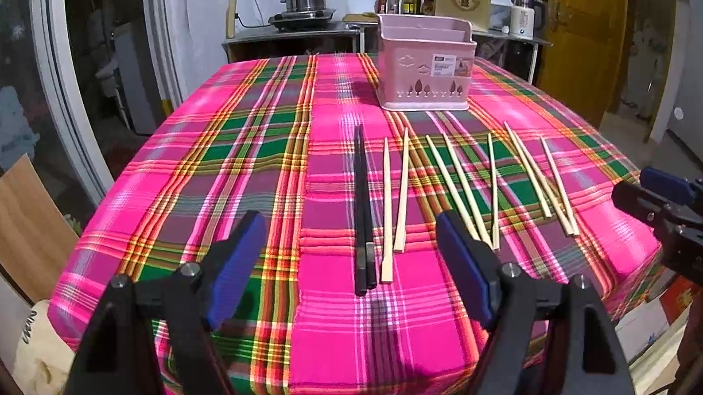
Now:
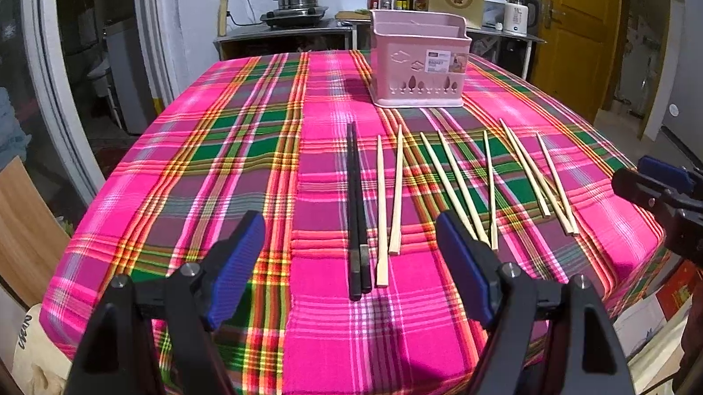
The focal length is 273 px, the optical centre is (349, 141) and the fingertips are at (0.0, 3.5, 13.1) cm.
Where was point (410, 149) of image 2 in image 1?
[416, 152]
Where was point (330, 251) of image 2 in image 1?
[337, 248]
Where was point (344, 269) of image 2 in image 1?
[351, 265]
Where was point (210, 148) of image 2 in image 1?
[220, 148]
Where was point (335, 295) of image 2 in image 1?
[342, 290]
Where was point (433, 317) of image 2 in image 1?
[436, 312]
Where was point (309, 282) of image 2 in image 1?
[316, 278]
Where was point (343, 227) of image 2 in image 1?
[350, 226]
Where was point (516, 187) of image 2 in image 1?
[519, 189]
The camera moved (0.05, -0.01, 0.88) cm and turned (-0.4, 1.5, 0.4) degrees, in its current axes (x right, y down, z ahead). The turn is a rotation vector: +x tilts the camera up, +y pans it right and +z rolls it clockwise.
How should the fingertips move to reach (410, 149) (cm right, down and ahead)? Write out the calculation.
In image 1: (416, 152)
Lens distortion: small
Without the rotation = (416, 152) rotated by (0.4, -1.5, -0.4) degrees = (409, 150)
Disparity in x = 409 − 410 = -1 px, too small to triangulate
Estimated depth ≈ 30.5 cm
Right of the camera ≈ 7.0 cm
Down from the camera ≈ 1.0 cm
Offset = (right, down, depth) − fingertips = (7.0, 1.0, 30.5) − (0.0, 3.5, 13.1) = (7.0, -2.5, 17.4) cm
If I closed now, would that point be between the fingertips? no
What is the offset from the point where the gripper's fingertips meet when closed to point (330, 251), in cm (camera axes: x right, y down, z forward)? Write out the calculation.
In image 1: (337, 248)
Lens distortion: small
Without the rotation = (337, 248) rotated by (0.4, -1.5, -0.4) degrees = (331, 246)
Disparity in y = 246 − 251 = -5 px, too small to triangulate
Estimated depth ≈ 19.0 cm
Right of the camera ≈ -1.4 cm
Down from the camera ≈ 8.2 cm
Offset = (right, down, depth) − fingertips = (-1.4, 8.2, 19.0) − (0.0, 3.5, 13.1) = (-1.4, 4.7, 5.9) cm
If I closed now, would that point be between the fingertips? no
